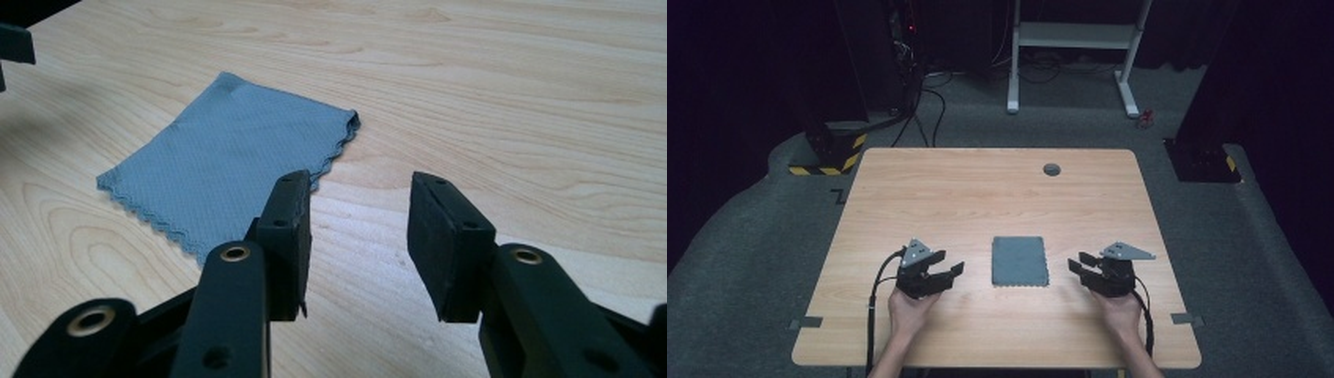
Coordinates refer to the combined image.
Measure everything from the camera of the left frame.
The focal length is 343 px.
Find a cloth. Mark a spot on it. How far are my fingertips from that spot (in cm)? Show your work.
Where the fingertips would meet: at (359, 208), depth ≈ 11.2 cm
Cloth: at (227, 158), depth ≈ 21.3 cm
Forward = object depth - fingertip depth = 21.3 - 11.2 = 10.1 cm
Right of the fingertips ≈ -7.5 cm
Down from the fingertips ≈ -2.6 cm
Straight-line distance = sqrt(forward^2 + right^2 + down^2) = sqrt(10.1^2 + (-7.5)^2 + (-2.6)^2) = 12.8 cm
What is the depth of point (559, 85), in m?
0.206
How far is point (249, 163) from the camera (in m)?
0.207
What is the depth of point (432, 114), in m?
0.210
